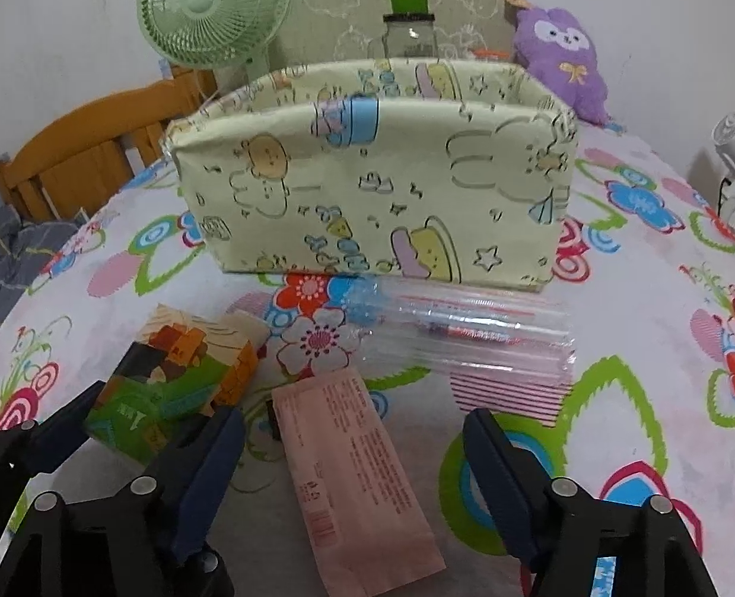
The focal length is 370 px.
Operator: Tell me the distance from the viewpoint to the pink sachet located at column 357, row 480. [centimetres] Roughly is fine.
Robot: 11cm.
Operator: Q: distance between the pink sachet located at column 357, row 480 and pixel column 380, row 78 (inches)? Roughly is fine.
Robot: Roughly 10in in a straight line.
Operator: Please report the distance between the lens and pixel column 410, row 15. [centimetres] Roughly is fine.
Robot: Looks like 38cm.
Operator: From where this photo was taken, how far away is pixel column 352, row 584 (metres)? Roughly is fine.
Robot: It's about 0.09m away.
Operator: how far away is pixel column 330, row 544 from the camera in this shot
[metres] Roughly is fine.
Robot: It's 0.10m away.
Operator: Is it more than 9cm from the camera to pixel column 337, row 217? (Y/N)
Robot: Y
